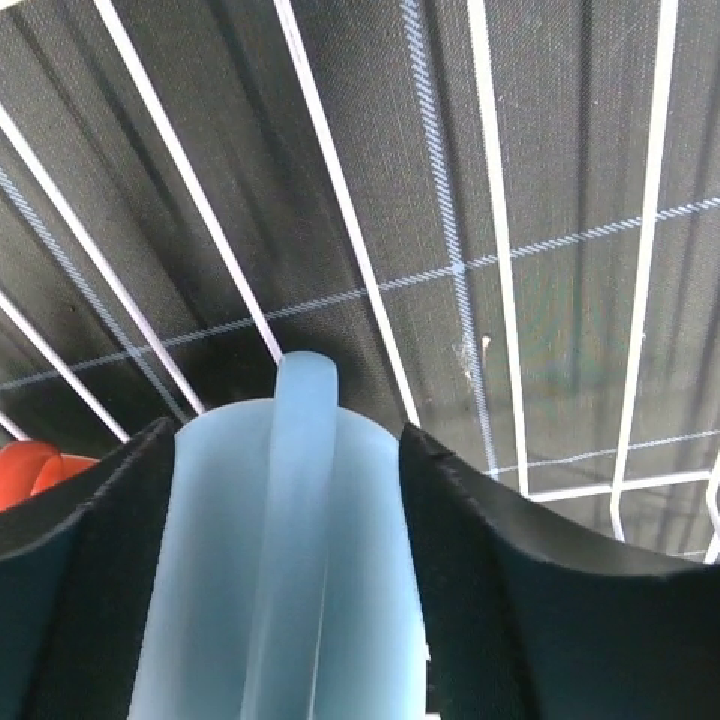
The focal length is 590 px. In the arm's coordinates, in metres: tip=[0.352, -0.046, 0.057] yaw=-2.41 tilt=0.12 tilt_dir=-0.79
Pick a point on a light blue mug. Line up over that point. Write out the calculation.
Light blue mug: pixel (285, 611)
Spot straight below the gripper: (285, 430)
Offset right in the picture ≈ 0.001 m
Offset up in the picture ≈ -0.006 m
Picture right, in the arm's axes = (cos(yaw), sin(yaw)) = (cos(-2.41), sin(-2.41)) = (-0.744, -0.668)
Picture up, in the arm's axes = (-sin(yaw), cos(yaw)) = (0.668, -0.744)
Move = offset right · picture right + offset up · picture up = 0.001 · (-0.744, -0.668) + (-0.006) · (0.668, -0.744) = (-0.005, 0.004) m
Goal = tip + move = (0.352, -0.046) + (-0.005, 0.004) = (0.347, -0.042) m
Length of the move = √((-0.005)² + 0.004²) = 0.006 m
Lined up already (within 0.02 m)? 0.006 < 0.02, so yes
